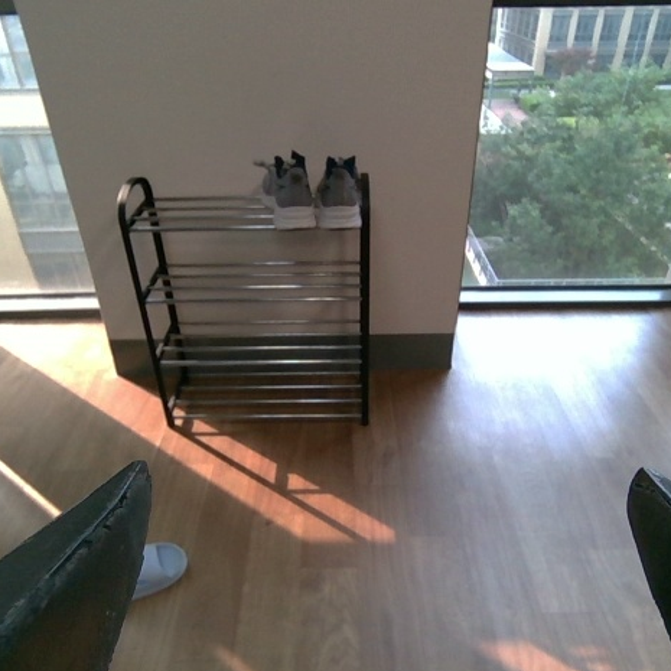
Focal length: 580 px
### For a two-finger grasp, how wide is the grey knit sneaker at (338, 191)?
0.072 m.

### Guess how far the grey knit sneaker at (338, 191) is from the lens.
1.007 m.

